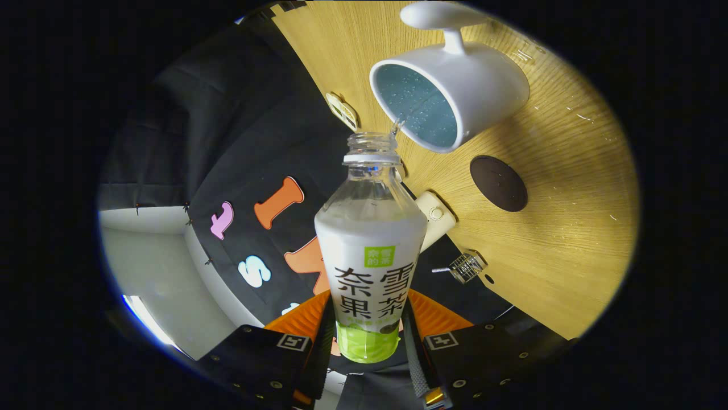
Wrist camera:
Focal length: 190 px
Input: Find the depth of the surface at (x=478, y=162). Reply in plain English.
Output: From the lens, the surface at (x=478, y=162) is about 20.6 cm away.
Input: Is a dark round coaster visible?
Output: yes
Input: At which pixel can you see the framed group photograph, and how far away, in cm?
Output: I can't spot any framed group photograph.
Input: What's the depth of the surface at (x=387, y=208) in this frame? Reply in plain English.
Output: The surface at (x=387, y=208) is at a depth of 8.3 cm.
